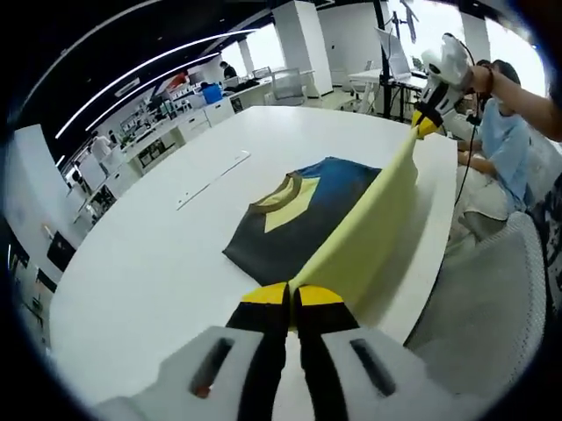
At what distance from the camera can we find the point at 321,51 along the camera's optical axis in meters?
3.240

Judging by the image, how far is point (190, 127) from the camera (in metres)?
1.938

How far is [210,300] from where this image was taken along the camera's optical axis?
257 millimetres

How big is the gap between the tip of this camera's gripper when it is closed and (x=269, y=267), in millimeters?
160

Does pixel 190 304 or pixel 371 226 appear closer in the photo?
pixel 371 226

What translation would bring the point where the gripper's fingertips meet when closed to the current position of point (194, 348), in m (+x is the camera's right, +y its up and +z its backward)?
(-0.032, -0.002, 0.078)

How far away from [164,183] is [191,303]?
1.812 ft

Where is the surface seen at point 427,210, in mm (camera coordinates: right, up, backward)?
(262, -7, -281)

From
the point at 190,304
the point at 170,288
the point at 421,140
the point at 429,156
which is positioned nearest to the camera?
the point at 190,304

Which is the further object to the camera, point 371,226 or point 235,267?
point 235,267

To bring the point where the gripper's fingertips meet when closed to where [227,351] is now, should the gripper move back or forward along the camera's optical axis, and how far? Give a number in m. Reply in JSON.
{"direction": "back", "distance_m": 0.074}

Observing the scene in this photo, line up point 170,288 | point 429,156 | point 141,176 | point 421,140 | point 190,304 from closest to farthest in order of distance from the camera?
point 190,304
point 170,288
point 429,156
point 421,140
point 141,176

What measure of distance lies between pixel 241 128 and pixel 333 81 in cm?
488.1

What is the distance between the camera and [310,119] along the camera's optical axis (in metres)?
0.696

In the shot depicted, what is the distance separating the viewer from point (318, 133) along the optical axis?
1.916ft

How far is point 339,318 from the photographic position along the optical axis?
7.3 cm

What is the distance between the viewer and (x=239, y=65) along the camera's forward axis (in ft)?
16.093

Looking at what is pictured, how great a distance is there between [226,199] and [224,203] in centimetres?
1.5

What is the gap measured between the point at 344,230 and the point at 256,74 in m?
5.083

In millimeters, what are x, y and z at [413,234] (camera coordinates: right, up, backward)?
(207, -48, -258)

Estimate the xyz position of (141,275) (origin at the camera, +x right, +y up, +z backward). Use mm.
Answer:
(-354, -167, -316)

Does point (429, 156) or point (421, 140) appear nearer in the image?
point (429, 156)

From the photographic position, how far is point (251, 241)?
31.7cm

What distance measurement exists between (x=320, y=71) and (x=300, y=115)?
13.131 feet

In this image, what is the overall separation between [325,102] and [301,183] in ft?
12.551

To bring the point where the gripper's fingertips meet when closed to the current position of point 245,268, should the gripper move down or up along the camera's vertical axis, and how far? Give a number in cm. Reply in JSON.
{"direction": "down", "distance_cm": 5.0}

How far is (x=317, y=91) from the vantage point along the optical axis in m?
3.456
